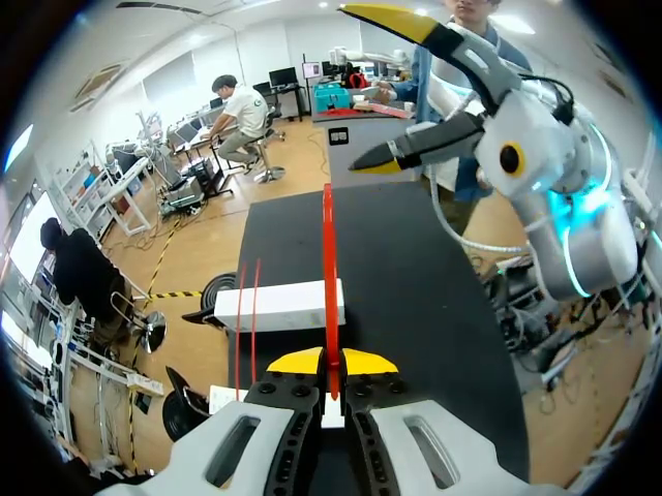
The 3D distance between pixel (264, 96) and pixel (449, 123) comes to 13.9 feet.
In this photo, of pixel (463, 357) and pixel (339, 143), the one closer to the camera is pixel (463, 357).
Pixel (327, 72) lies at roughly 10.6 feet from the camera.
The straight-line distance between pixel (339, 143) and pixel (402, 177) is 2.1 feet.
